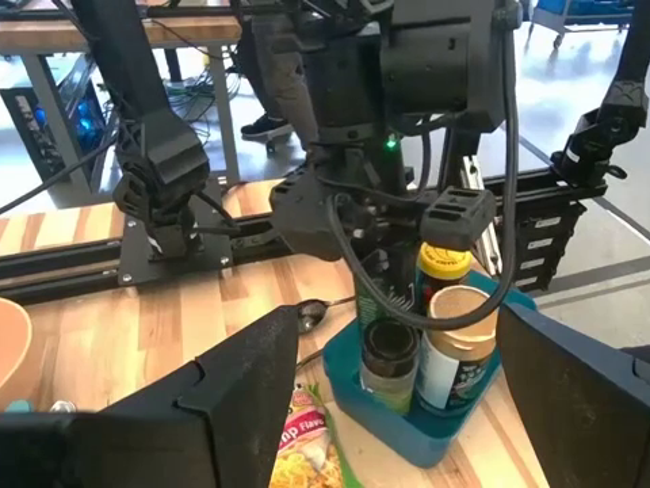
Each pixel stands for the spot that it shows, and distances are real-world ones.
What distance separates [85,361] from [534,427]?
466 millimetres

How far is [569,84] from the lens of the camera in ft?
10.30

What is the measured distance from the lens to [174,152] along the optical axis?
445 millimetres

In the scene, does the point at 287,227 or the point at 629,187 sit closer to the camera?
the point at 287,227

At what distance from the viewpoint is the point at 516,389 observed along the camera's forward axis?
92 mm

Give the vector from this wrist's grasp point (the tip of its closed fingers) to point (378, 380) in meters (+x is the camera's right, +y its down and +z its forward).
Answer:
(0.021, 0.084, 0.225)

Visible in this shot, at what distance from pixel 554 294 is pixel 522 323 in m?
1.73

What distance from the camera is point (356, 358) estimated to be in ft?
1.26

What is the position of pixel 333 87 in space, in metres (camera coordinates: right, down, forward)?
(0.006, -0.097, 0.273)

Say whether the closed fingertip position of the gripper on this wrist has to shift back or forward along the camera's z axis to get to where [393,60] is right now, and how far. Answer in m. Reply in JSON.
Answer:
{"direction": "forward", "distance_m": 0.136}

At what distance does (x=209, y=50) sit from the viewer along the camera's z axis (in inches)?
60.69

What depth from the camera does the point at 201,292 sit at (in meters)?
0.52

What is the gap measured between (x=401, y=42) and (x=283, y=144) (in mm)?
2331

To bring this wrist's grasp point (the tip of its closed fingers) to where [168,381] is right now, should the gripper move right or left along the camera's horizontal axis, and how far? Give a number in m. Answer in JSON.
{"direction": "left", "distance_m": 0.044}

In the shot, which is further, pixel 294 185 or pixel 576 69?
pixel 576 69

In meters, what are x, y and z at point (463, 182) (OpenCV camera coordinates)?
(0.178, -0.079, 0.549)

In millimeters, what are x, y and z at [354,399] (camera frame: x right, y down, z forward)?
(25, 129, 361)

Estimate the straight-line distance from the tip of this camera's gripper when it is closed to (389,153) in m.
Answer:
0.21

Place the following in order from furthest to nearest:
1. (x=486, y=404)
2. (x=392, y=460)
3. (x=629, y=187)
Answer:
(x=629, y=187), (x=486, y=404), (x=392, y=460)

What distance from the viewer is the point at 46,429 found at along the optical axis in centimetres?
3.6

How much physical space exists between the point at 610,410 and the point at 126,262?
21.17 inches

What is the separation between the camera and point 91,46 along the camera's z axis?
1.311 ft

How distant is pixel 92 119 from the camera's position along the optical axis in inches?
95.11

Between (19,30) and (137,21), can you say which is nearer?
(137,21)

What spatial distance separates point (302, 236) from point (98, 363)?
0.966ft

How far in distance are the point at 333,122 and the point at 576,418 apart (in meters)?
0.24

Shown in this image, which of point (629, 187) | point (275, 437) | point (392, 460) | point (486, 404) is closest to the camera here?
point (275, 437)
